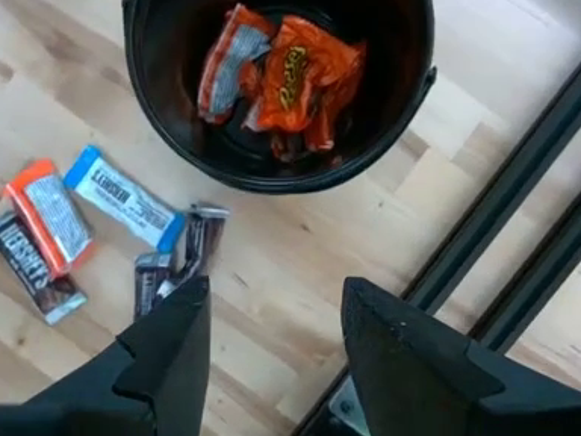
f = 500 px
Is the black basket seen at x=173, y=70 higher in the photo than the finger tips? Yes.
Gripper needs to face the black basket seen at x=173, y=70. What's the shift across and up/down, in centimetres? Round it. 5 centimetres left, then 4 centimetres up.
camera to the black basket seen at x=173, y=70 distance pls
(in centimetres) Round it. 30 centimetres.
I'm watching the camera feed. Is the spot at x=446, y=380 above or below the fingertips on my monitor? Below.
